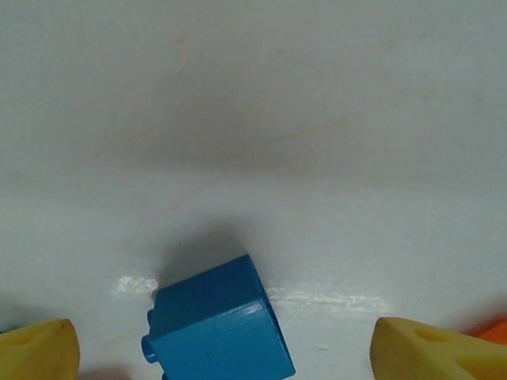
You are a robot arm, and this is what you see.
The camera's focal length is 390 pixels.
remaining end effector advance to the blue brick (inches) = 0.7
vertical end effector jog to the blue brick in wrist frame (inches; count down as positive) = 0.8
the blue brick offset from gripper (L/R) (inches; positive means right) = -0.1
